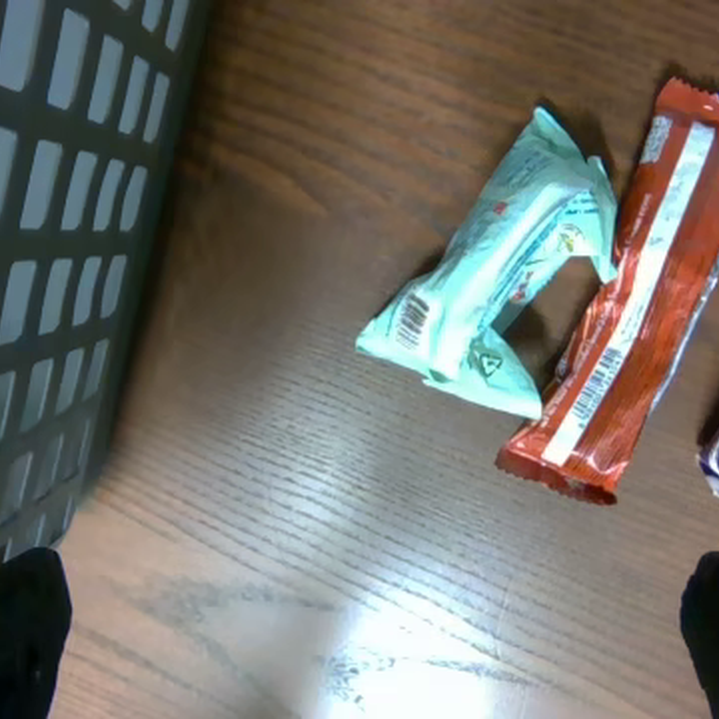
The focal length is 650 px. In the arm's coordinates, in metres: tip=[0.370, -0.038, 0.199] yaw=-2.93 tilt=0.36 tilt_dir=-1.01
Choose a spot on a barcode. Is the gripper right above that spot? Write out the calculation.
Barcode: at (598, 382)
Spot straight below the gripper: (428, 380)
Offset right in the image ≈ 0.070 m
Offset up in the image ≈ 0.006 m
Image right, in the arm's axes = (cos(yaw), sin(yaw)) = (cos(-2.93), sin(-2.93)) = (-0.978, -0.210)
Image up, in the arm's axes = (-sin(yaw), cos(yaw)) = (0.210, -0.978)
Move = offset right * image right + offset up * image up = 0.070 * (-0.978, -0.210) + 0.006 * (0.210, -0.978) = (-0.067, -0.021) m
Target = tip + move = (0.370, -0.038) + (-0.067, -0.021) = (0.303, -0.059) m
Distance to move = sqrt((-0.067)^2 + (-0.021)^2) = 0.070 m
Lined up (within 0.02 m)? 0.070 >= 0.02, so no
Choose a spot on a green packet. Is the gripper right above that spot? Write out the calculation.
Green packet: at (540, 218)
Spot straight below the gripper: (428, 380)
Offset right in the image ≈ 0.043 m
Offset up in the image ≈ 0.070 m
Image right, in the arm's axes = (cos(yaw), sin(yaw)) = (cos(-2.93), sin(-2.93)) = (-0.978, -0.210)
Image up, in the arm's axes = (-sin(yaw), cos(yaw)) = (0.210, -0.978)
Move = offset right * image right + offset up * image up = 0.043 * (-0.978, -0.210) + 0.070 * (0.210, -0.978) = (-0.027, -0.077) m
Target = tip + move = (0.370, -0.038) + (-0.027, -0.077) = (0.343, -0.115) m
Distance to move = sqrt((-0.027)^2 + (-0.077)^2) = 0.082 m
Lined up (within 0.02 m)? 0.082 >= 0.02, so no
